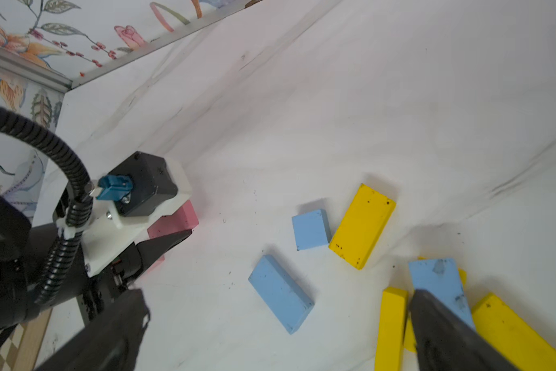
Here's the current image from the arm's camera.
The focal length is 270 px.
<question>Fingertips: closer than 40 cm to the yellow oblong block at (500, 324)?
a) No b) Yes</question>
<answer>b</answer>
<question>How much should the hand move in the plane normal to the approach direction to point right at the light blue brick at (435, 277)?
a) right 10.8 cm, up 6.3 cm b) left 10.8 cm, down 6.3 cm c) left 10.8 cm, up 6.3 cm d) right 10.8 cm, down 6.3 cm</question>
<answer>d</answer>
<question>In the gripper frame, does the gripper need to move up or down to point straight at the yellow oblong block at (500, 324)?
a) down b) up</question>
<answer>a</answer>
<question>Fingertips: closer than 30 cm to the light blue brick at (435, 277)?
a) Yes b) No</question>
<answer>a</answer>
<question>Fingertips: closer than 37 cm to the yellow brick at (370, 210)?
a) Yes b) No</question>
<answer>a</answer>
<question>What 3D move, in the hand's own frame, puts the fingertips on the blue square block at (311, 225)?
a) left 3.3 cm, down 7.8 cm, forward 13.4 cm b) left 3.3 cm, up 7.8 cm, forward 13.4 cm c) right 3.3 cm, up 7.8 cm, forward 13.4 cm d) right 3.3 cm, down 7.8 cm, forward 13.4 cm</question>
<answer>d</answer>
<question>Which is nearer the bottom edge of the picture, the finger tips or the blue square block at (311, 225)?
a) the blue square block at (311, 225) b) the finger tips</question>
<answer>b</answer>
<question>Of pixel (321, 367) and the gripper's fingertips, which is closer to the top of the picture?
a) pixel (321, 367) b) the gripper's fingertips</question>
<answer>b</answer>
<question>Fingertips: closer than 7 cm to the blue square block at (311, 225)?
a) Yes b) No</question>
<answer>b</answer>
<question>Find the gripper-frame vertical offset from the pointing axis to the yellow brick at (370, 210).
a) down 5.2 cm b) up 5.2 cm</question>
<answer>a</answer>
